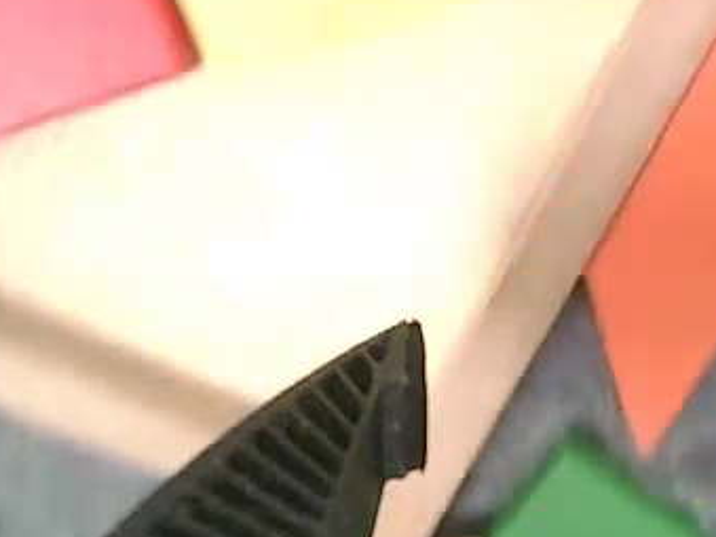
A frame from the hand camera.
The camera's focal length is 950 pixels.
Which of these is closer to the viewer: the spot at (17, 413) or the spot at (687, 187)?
The spot at (687, 187).
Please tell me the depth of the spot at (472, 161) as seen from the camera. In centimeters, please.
13.8 centimetres.
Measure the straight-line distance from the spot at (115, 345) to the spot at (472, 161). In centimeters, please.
6.1 centimetres.
